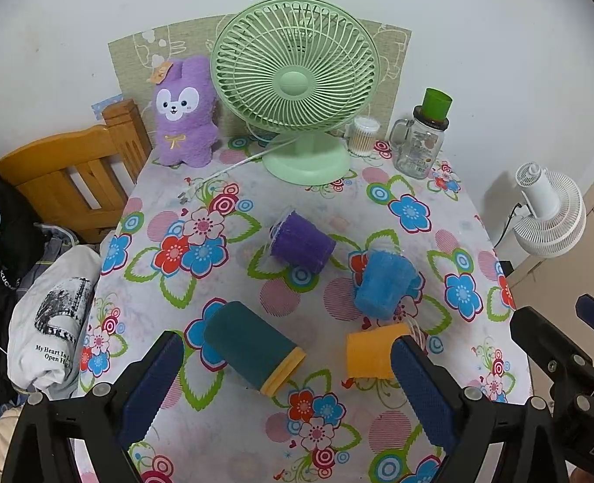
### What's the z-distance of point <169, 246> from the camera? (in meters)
About 0.396 meters from the camera.

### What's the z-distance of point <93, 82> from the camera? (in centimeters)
It's about 38.8 centimeters away.

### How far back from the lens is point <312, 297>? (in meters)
I'd say 0.359 meters.

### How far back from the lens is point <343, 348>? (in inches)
Somewhere near 12.6 inches.

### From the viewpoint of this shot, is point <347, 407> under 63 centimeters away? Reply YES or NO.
YES

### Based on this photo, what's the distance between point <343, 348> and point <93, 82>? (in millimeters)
About 717 millimeters apart.

